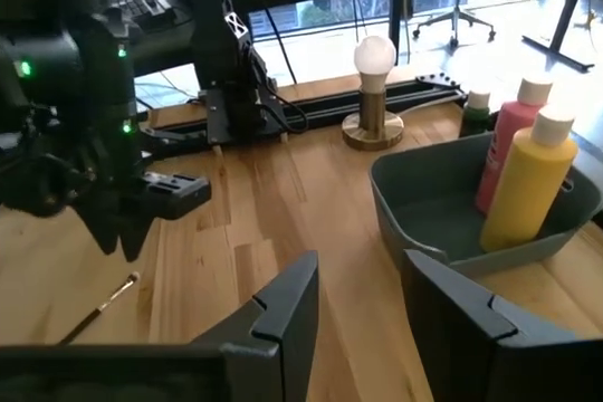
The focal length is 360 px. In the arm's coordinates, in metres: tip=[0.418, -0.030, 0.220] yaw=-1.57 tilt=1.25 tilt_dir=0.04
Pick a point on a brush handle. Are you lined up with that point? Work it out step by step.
Brush handle: at (75, 333)
Spot straight below the gripper: below the picture
Error right in the picture: about -0.284 m
Error up in the picture: about 0.114 m
Picture right, in the arm's axes = (cos(yaw), sin(yaw)) = (cos(-1.57), sin(-1.57)) = (0.001, -1.000)
Picture up, in the arm's axes = (-sin(yaw), cos(yaw)) = (1.000, 0.001)
Move = error right * picture right + error up * picture up = -0.284 * (0.001, -1.000) + 0.114 * (1.000, 0.001) = (0.114, 0.284) m
Goal = tip + move = (0.418, -0.030) + (0.114, 0.284) = (0.532, 0.254) m
Length of the move = sqrt(0.114^2 + 0.284^2) = 0.306 m
Lined up (within 0.02 m)? 0.306 >= 0.02, so no
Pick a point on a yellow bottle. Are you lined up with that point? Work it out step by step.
Yellow bottle: at (542, 151)
Spot straight below the gripper: below the picture
Error right in the picture: about 0.150 m
Error up in the picture: about 0.179 m
Picture right, in the arm's axes = (cos(yaw), sin(yaw)) = (cos(-1.57), sin(-1.57)) = (0.001, -1.000)
Picture up, in the arm's axes = (-sin(yaw), cos(yaw)) = (1.000, 0.001)
Move = error right * picture right + error up * picture up = 0.150 * (0.001, -1.000) + 0.179 * (1.000, 0.001) = (0.179, -0.150) m
Goal = tip + move = (0.418, -0.030) + (0.179, -0.150) = (0.597, -0.180) m
Length of the move = sqrt(0.179^2 + (-0.150)^2) = 0.234 m
Lined up (within 0.02 m)? 0.234 >= 0.02, so no
